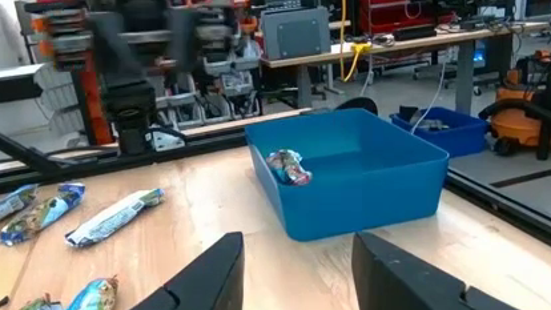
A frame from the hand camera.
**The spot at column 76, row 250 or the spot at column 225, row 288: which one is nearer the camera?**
the spot at column 225, row 288

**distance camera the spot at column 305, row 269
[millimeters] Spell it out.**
four hundred nine millimetres

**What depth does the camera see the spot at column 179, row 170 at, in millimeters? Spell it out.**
seven hundred millimetres

